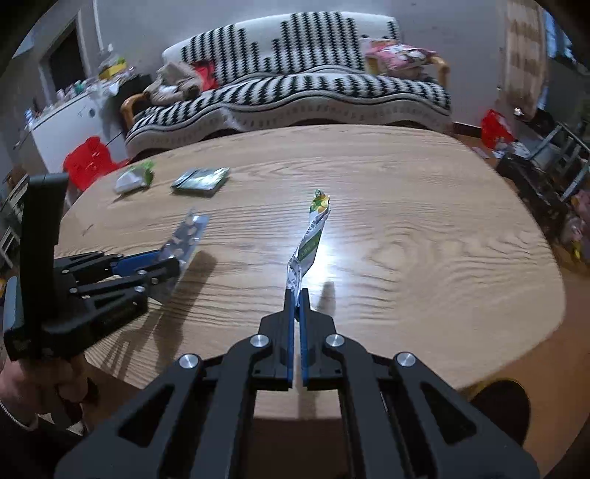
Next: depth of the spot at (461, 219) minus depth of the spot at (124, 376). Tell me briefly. Around 0.094 meters deeper.
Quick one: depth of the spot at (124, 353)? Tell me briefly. Somewhere near 0.171 meters.
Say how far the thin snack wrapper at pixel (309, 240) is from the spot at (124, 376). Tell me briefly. approx 0.238 meters
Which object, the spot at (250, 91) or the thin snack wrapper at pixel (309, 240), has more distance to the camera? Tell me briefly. It's the spot at (250, 91).
